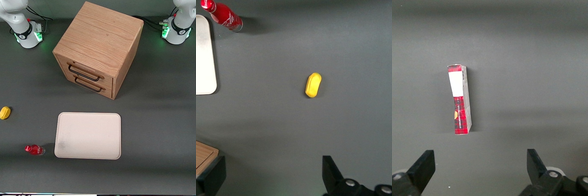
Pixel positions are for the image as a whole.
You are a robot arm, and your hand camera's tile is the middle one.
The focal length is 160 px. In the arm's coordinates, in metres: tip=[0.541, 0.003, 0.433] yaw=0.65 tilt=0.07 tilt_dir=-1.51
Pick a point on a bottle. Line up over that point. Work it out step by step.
Bottle: at (222, 15)
Going straight down, the gripper lands at: (284, 95)
Error right in the image ≈ -0.150 m
Error up in the image ≈ 0.224 m
Image right, in the arm's axes = (cos(yaw), sin(yaw)) = (cos(0.65), sin(0.65)) = (0.796, 0.605)
Image up, in the arm's axes = (-sin(yaw), cos(yaw)) = (-0.605, 0.796)
Move = error right × image right + error up × image up = -0.150 × (0.796, 0.605) + 0.224 × (-0.605, 0.796) = (-0.255, 0.088) m
Goal = tip + move = (0.541, 0.003) + (-0.255, 0.088) = (0.286, 0.091) m
Distance to move = √((-0.255)² + 0.088²) = 0.270 m
Lined up before moving (within 0.02 m)? 0.270 ≥ 0.02, so no
